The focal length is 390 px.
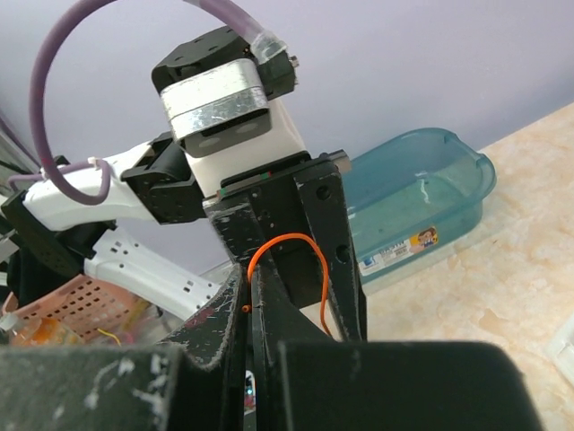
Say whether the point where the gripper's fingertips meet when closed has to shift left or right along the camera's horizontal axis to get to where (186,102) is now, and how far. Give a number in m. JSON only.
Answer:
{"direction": "left", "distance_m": 0.030}

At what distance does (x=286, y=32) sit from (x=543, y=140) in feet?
1.551

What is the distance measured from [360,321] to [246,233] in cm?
8.5

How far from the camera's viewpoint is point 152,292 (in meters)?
0.477

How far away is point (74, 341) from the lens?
764 mm

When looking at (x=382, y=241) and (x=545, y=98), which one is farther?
(x=545, y=98)

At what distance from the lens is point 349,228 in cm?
19.7

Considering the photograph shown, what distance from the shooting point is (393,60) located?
0.679m

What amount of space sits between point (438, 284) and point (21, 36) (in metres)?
0.727

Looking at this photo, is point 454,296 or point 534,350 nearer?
point 534,350

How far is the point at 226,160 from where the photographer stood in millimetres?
194

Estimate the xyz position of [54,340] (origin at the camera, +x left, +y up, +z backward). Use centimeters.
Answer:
(45.4, -24.4, -72.2)

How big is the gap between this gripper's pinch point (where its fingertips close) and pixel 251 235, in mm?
46

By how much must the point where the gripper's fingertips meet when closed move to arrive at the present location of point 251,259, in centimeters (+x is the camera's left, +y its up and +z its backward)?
(0.5, -0.1, -4.8)

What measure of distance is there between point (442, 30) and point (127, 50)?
0.519 m

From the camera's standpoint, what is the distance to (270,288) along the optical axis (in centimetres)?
11.3

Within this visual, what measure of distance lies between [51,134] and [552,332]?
791 millimetres

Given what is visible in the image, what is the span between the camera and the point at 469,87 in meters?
0.727

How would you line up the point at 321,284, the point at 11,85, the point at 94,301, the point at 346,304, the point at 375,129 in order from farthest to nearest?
the point at 94,301 → the point at 375,129 → the point at 11,85 → the point at 321,284 → the point at 346,304

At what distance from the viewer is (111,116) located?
651 millimetres

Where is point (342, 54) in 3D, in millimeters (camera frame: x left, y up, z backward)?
(-92, 272, -661)

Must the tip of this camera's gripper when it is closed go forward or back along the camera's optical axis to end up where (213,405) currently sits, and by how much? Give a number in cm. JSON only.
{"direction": "back", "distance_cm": 9.9}

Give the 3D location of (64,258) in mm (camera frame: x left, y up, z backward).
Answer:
(267, -51, -446)

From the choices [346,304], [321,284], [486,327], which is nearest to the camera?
[346,304]

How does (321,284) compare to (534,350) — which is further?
(534,350)

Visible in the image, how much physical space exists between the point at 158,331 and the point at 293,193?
69.6cm

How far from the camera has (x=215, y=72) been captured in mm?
162
